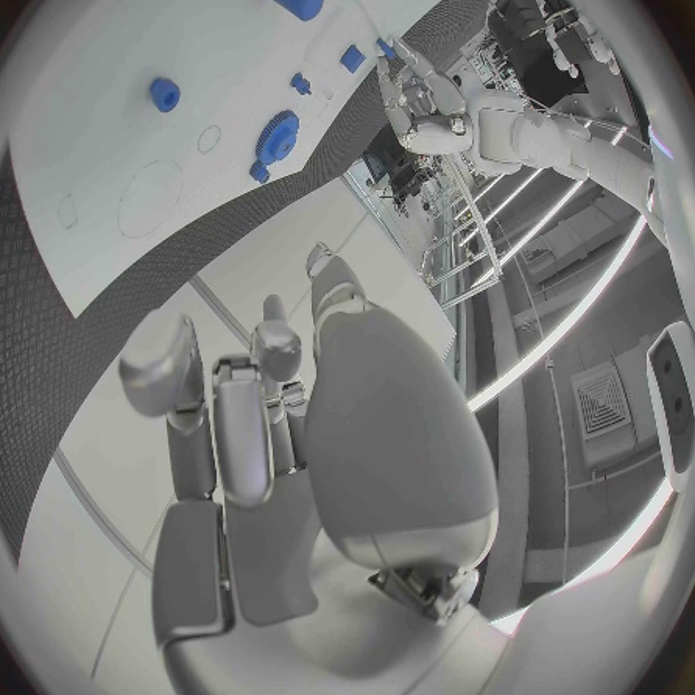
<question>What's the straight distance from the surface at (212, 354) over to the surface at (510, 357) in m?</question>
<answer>Roughly 2.95 meters.</answer>
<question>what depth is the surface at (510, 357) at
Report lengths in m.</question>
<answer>Roughly 2.15 meters.</answer>
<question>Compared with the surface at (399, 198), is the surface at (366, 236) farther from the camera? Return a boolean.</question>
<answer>False</answer>
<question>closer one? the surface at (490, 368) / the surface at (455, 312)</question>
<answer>The surface at (490, 368).</answer>
